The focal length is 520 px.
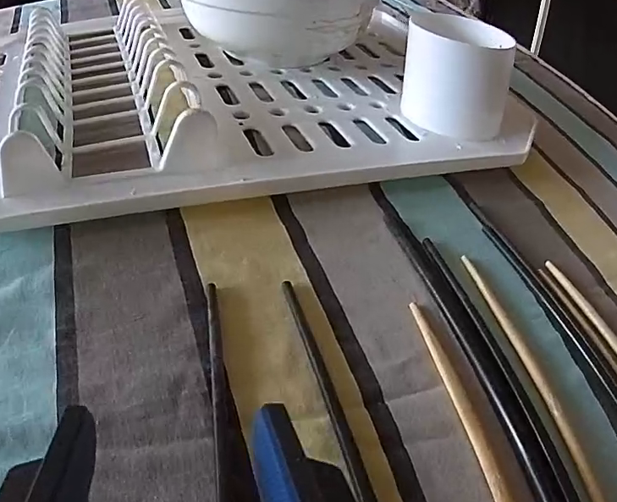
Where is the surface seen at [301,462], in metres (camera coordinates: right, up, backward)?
(0.000, -0.041, -0.097)

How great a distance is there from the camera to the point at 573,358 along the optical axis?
205mm

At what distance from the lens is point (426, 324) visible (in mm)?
202

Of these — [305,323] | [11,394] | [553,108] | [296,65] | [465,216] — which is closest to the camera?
[11,394]

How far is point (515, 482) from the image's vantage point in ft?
0.521

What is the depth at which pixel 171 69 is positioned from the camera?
279 mm

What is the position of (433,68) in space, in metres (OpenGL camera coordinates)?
(0.076, 0.103, -0.284)

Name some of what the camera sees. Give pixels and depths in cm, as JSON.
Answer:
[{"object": "black chopstick", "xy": [219, 379], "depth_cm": 16.8}]

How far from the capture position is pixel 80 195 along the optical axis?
216 mm

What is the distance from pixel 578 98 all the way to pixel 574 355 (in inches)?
13.39

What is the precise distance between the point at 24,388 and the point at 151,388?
1.77 inches

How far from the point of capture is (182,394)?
16.5cm

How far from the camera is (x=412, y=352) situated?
195 mm

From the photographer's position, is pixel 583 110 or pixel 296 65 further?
pixel 583 110

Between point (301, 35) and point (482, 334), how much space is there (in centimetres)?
22.1

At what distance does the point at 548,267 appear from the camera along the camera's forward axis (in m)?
0.245

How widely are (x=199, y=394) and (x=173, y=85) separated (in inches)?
6.39

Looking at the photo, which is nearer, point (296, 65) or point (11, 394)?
point (11, 394)
